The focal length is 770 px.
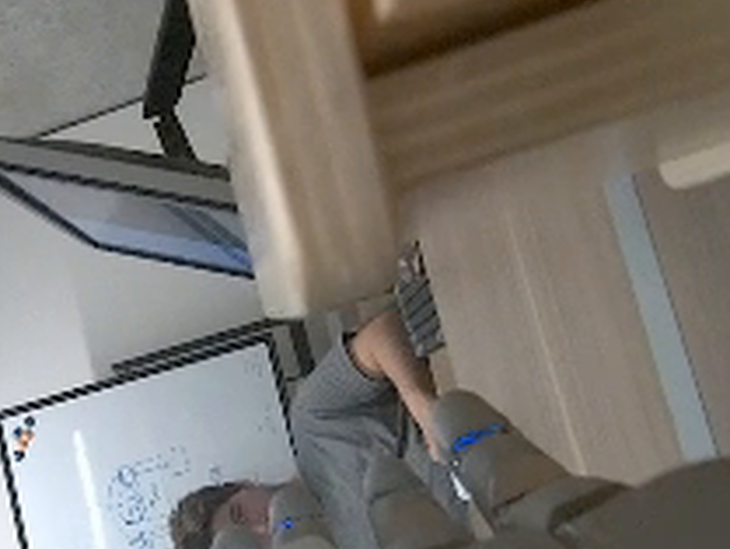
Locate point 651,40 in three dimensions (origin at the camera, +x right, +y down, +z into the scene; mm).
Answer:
(22, -18, 80)

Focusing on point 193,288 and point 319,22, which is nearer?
point 319,22

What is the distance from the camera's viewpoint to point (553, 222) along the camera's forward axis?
326mm

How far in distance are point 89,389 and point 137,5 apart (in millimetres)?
902

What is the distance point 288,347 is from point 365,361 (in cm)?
53.2

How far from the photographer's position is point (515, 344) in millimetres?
401

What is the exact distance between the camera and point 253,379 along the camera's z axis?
2.008m

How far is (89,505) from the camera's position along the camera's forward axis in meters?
1.924

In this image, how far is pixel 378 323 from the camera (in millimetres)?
1544

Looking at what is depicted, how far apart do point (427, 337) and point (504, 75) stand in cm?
111.5

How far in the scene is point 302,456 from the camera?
5.615ft

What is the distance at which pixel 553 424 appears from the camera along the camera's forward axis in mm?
374

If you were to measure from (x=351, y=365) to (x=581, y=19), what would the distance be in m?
1.547

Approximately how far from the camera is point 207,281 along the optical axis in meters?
2.331

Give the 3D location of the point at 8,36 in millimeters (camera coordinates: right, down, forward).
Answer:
(-852, -538, 1795)

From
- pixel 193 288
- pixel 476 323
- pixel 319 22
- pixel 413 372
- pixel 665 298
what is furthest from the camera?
pixel 193 288

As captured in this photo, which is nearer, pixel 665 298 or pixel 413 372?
pixel 665 298

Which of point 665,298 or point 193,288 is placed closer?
point 665,298

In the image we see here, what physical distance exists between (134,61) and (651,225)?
2078 mm

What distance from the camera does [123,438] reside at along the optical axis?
6.414ft

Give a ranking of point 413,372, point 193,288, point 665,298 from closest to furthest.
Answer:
1. point 665,298
2. point 413,372
3. point 193,288

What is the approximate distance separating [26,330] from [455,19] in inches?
94.78

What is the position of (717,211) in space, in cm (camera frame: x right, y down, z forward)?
(8.1, -1.2, 23.1)
